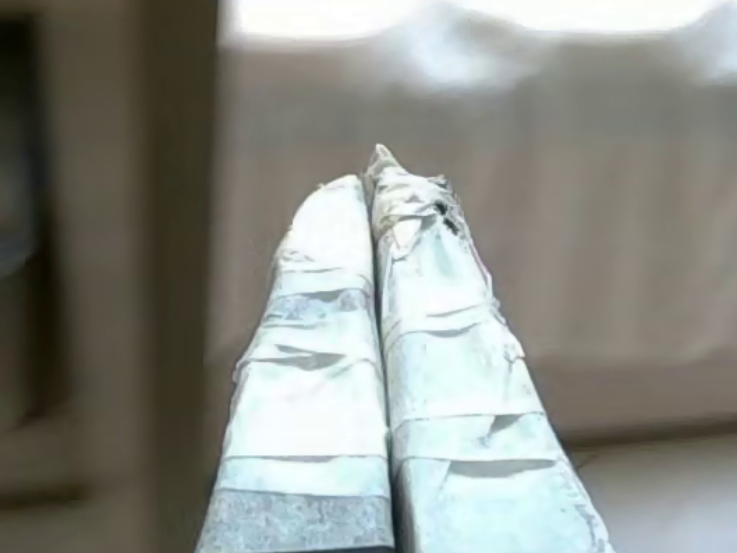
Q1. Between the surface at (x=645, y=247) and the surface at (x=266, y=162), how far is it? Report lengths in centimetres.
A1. 35.5

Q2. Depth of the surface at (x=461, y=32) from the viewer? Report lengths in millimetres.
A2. 696

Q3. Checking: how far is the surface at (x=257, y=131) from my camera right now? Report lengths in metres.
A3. 0.642

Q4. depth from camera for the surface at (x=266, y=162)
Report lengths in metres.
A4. 0.657

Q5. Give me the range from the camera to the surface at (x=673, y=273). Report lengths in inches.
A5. 32.8

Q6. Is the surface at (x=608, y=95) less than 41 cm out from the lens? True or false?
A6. False

